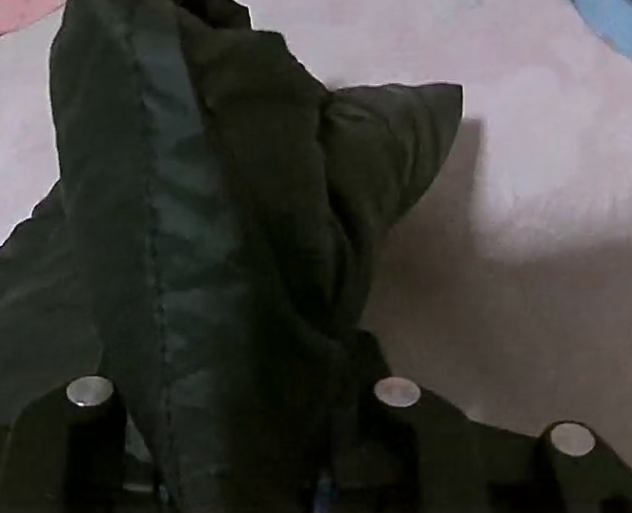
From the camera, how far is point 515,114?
242mm

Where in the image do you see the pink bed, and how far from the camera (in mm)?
(618, 303), 173 mm

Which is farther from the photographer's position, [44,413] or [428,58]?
[428,58]

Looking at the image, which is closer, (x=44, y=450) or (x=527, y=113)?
(x=44, y=450)

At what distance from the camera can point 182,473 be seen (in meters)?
0.08

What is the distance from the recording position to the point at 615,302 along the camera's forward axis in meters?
0.17

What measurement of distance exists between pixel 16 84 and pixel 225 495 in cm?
66.3

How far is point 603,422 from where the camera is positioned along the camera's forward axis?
0.15 m

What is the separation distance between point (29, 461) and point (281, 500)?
3.6cm

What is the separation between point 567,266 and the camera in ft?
0.62

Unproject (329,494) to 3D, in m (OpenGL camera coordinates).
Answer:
(0.003, -0.034, -0.079)

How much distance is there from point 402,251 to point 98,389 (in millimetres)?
161

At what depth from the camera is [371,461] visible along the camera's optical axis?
0.269 feet

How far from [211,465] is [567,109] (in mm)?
214

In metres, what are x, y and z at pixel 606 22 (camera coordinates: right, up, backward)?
(0.140, 0.100, -0.235)

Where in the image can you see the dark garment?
(198, 256)

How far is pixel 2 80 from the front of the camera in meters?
0.64

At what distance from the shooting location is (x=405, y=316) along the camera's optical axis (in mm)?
212
